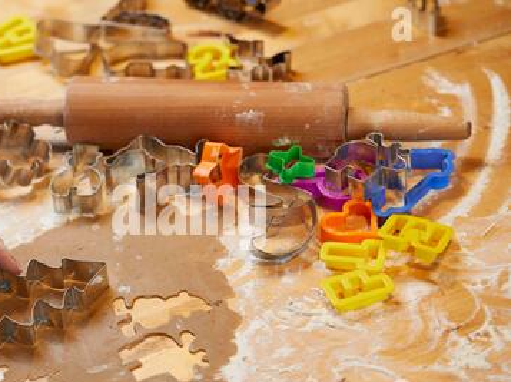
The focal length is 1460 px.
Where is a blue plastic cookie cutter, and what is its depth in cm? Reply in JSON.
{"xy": [417, 191], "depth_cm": 113.6}
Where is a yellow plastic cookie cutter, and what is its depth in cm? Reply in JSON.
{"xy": [415, 236], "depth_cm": 109.0}
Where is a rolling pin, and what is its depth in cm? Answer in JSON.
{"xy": [212, 116], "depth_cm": 117.4}
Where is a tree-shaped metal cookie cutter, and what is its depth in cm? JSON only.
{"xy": [37, 298], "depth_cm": 108.3}
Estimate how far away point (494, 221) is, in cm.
111.3
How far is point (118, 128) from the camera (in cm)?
118.4
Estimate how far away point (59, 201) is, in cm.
115.3
